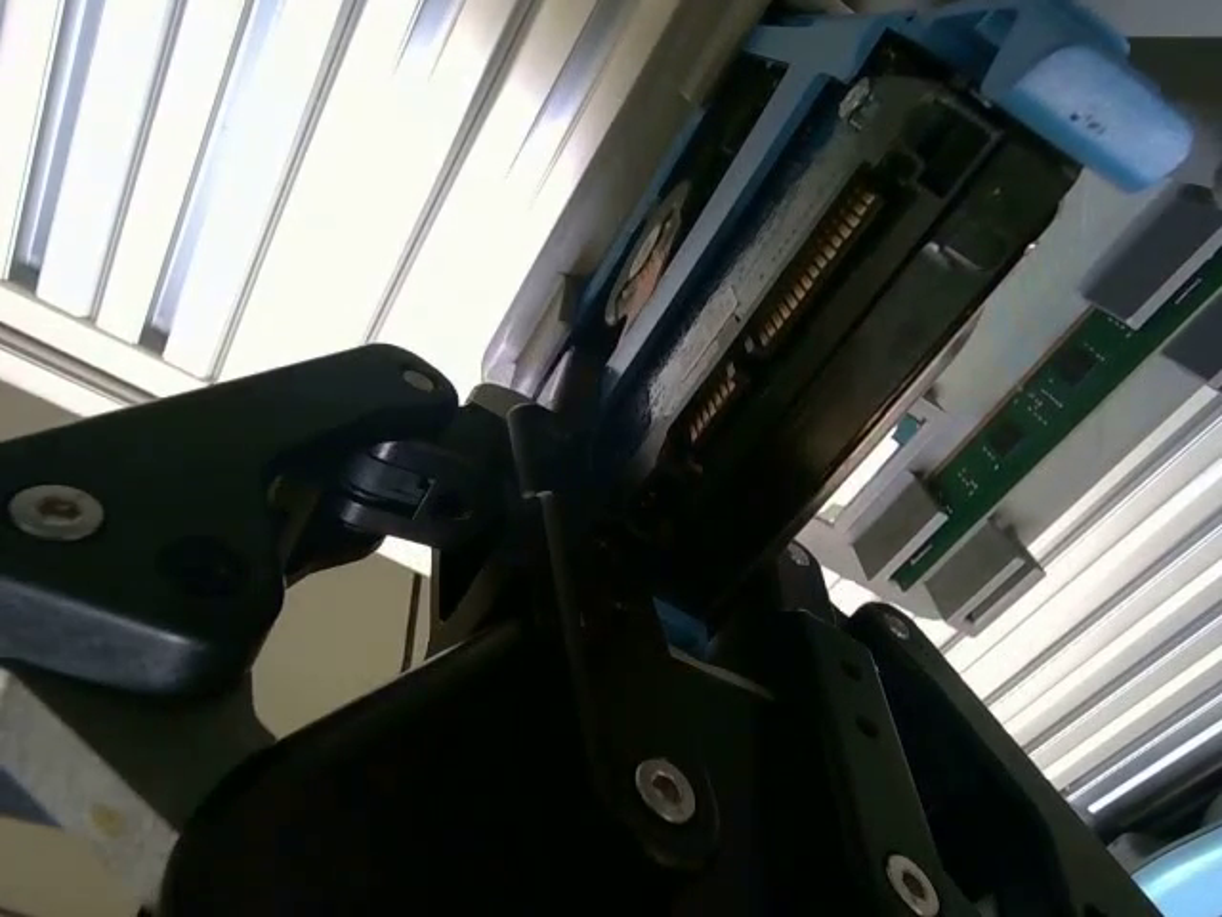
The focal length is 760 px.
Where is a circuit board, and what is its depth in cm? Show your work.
Position in the image: (1100, 352)
Edges: (1023, 381), (1071, 430)
Size in the image = sqrt((1071 - 1023)**2 + (430 - 381)**2) = 69 px
True size ~ 2.2 cm
Depth = focal length * true size / size in the image = 760 * 2.2 / 69 = 24.2 cm
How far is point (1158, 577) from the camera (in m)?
0.292
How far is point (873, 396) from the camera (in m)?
0.102
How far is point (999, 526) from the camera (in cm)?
27.0
